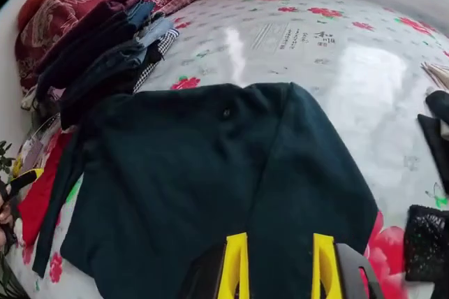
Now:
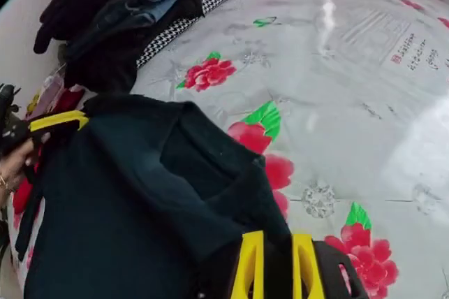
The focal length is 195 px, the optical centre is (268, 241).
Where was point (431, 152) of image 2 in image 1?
[315, 84]
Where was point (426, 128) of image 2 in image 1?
[308, 75]
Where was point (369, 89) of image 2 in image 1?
[270, 71]
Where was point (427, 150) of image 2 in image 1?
[312, 84]
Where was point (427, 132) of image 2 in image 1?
[310, 76]
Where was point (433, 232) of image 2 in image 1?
[332, 114]
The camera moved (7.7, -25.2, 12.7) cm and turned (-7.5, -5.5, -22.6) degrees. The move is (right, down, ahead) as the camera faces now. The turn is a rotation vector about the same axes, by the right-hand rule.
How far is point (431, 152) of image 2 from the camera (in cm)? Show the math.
In image 1: (315, 84)
Lens distortion: too large to triangulate
Depth: about 22.4 cm
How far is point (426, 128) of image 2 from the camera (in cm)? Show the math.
In image 1: (308, 75)
Lens distortion: too large to triangulate
Depth: about 22.8 cm
